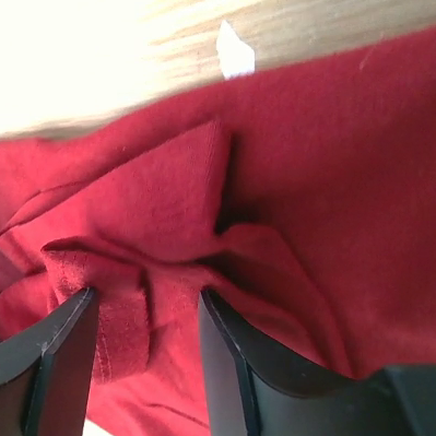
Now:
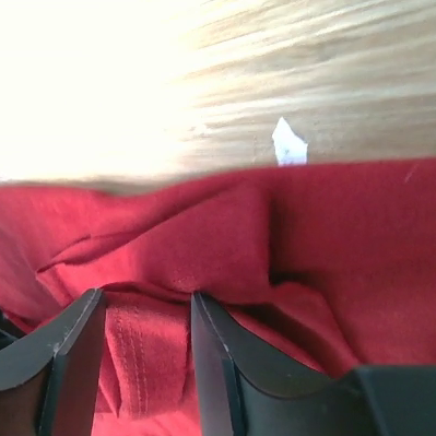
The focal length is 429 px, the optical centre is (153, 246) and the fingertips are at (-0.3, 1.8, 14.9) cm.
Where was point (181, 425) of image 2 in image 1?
[150, 387]
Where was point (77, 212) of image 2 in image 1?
[24, 165]
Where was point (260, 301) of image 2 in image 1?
[215, 249]
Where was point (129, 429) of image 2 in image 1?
[102, 397]
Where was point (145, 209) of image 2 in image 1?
[92, 152]
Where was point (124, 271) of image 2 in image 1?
[74, 224]
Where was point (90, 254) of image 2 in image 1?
[41, 210]
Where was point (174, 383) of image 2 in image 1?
[137, 342]
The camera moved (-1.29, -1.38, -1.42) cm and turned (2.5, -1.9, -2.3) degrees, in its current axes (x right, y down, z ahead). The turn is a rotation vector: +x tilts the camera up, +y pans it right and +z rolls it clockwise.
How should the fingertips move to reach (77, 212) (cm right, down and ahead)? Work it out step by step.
Match in image 1: (24, 165)
Lens distortion: small
With the camera's turn undone = (24, 165) rotated by (-2.5, 1.9, 2.3) degrees = (43, 180)
Shift in x = 43 - 77 = -34 px
Pixels from centre = 43 - 153 = -110 px
Depth = (focal length * move right - pixels from centre * move ahead) / shift = (429 * (-1.29) - (-110) * (-1.42)) / (-34) = (-553.41 - 156.2) / (-34) = -709.61 / (-34) = 20.9 cm
Right of the camera = (x - centre x) * depth / focal length = (77 - 153) * 20.9 / 429 = -3.7 cm
Down from the camera = (y - centre y) * depth / focal length = (212 - 246) * 20.9 / 429 = -1.7 cm
From the fingertips = (right, down, depth) - fingertips = (-3.7, -1.7, 20.9) - (-0.3, 1.8, 14.9) = (-3.4, -3.5, 6.0) cm
If I closed now, would that point be between the fingertips? no
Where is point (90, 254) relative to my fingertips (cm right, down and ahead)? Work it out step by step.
Match in image 1: (41, 210)
Lens distortion: small
With the camera's turn undone = (41, 210) rotated by (-2.5, 1.9, 2.3) degrees = (58, 225)
Shift in x = 58 - 90 = -32 px
Pixels from centre = 58 - 153 = -95 px
Depth = (focal length * move right - pixels from centre * move ahead) / shift = (429 * (-1.29) - (-95) * (-1.42)) / (-32) = (-553.41 - 134.9) / (-32) = -688.31 / (-32) = 21.5 cm
Right of the camera = (x - centre x) * depth / focal length = (90 - 153) * 21.5 / 429 = -3.2 cm
Down from the camera = (y - centre y) * depth / focal length = (254 - 246) * 21.5 / 429 = 0.4 cm
From the fingertips = (right, down, depth) - fingertips = (-3.2, 0.4, 21.5) - (-0.3, 1.8, 14.9) = (-2.9, -1.4, 6.6) cm
If I closed now, would that point be between the fingertips? no
